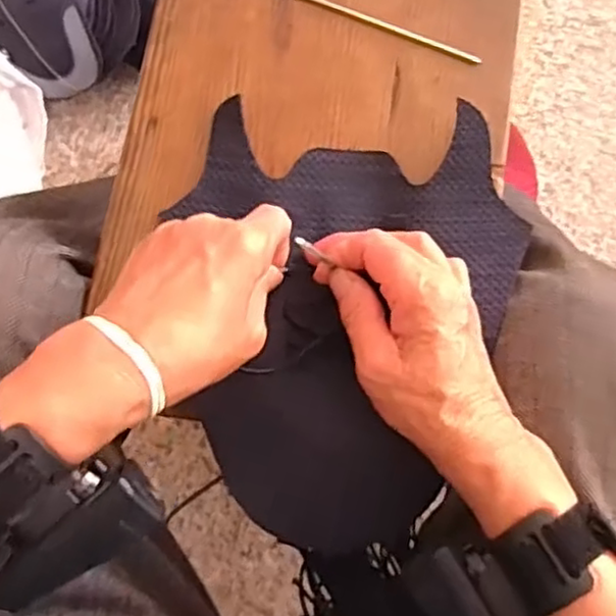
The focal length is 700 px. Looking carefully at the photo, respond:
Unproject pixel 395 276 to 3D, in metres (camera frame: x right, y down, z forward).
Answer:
(0.043, -0.016, 0.336)

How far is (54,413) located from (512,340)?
0.231 meters

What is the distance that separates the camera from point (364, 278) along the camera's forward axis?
36.0 centimetres

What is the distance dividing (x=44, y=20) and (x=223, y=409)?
1.879 ft

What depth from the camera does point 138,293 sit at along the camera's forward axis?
0.319 metres

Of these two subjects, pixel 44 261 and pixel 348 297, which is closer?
pixel 348 297

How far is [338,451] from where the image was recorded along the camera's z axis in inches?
16.00

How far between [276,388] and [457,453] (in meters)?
0.114

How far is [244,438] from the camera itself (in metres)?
0.403

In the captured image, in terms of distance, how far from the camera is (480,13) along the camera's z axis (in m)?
0.417

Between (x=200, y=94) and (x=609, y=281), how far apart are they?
26.4 centimetres

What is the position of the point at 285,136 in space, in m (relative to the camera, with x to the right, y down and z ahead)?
(-0.014, -0.106, 0.419)

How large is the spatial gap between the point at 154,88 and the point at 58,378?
212mm

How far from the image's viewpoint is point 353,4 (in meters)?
0.428

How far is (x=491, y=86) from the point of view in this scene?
16.30 inches

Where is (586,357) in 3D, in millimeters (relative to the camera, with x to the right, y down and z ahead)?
(141, 24, 348)

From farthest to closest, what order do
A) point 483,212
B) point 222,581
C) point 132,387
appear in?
point 222,581 → point 483,212 → point 132,387

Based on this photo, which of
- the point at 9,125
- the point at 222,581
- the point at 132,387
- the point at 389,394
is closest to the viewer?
the point at 132,387

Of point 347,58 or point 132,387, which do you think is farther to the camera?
point 347,58

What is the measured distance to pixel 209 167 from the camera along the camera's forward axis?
41.6 centimetres

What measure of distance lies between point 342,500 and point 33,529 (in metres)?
0.172

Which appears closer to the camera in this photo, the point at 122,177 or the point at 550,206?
the point at 122,177

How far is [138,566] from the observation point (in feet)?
1.388
